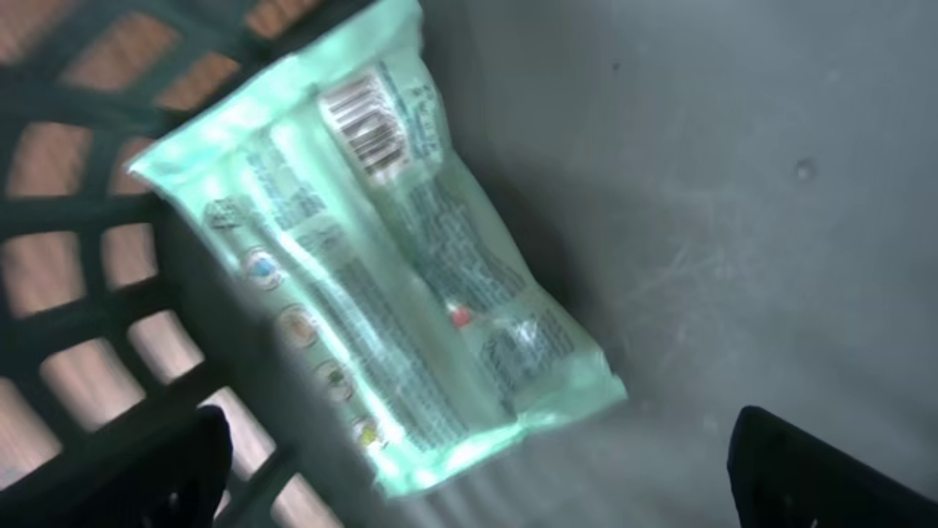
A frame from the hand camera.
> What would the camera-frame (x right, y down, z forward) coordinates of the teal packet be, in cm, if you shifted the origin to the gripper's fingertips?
(-3.8, -5.5, 2.7)
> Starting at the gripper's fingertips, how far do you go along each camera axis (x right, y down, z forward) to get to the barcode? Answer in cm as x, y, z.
(-2.7, -7.4, 2.3)
